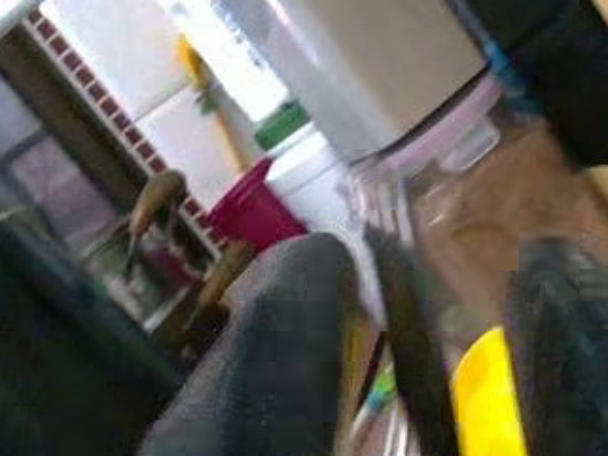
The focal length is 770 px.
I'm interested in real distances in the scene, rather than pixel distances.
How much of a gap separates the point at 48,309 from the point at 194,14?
240 mm

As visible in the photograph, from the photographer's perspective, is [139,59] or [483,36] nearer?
[483,36]

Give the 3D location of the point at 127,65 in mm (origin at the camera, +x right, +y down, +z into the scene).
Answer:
(-183, -172, 828)

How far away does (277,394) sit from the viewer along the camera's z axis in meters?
0.07

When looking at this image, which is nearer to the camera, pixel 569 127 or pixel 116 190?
pixel 569 127

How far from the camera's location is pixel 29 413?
38.9 centimetres

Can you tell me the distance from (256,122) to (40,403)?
0.27m

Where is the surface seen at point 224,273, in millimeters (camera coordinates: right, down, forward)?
(-58, 34, 580)

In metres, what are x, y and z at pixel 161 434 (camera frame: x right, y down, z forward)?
(-0.012, 0.017, 0.065)

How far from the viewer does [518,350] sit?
82mm

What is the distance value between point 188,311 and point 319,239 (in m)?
0.52

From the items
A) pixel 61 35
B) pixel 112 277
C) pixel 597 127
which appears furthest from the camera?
pixel 61 35

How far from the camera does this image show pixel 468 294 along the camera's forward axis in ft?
1.39

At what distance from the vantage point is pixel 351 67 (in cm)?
42.5

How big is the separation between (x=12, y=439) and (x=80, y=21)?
54.2cm

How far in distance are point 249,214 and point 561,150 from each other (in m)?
0.33

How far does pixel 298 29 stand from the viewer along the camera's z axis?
0.43m

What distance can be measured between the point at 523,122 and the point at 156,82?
0.51 metres

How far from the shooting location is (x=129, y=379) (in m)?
0.41

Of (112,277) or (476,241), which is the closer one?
(476,241)

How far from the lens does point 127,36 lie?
2.708 ft

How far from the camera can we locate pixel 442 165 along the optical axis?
412 mm

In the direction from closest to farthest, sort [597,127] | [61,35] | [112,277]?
[597,127]
[112,277]
[61,35]
